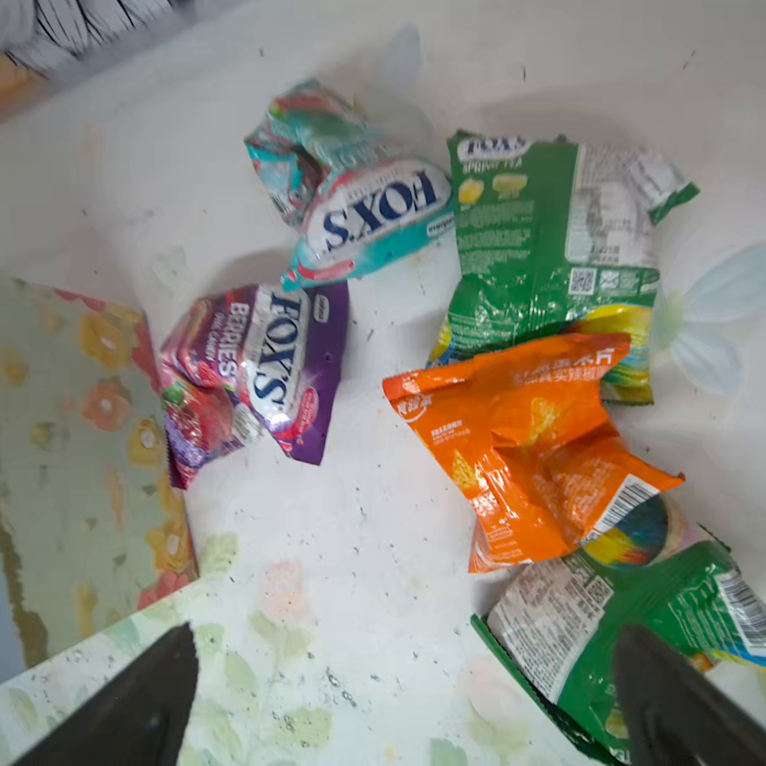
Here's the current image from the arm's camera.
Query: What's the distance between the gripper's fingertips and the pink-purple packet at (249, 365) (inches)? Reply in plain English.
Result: The gap from the gripper tips to the pink-purple packet at (249, 365) is around 7.7 in.
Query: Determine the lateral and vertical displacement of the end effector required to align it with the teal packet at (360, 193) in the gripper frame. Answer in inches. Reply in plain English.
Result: To center the teal packet at (360, 193) on the tool axis, the gripper moves 0.8 in to the left and 3.1 in up.
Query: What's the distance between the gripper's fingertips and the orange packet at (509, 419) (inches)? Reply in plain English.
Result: The gap from the gripper tips to the orange packet at (509, 419) is around 5.0 in.
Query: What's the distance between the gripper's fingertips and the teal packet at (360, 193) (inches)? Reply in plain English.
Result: The gap from the gripper tips to the teal packet at (360, 193) is around 8.1 in.
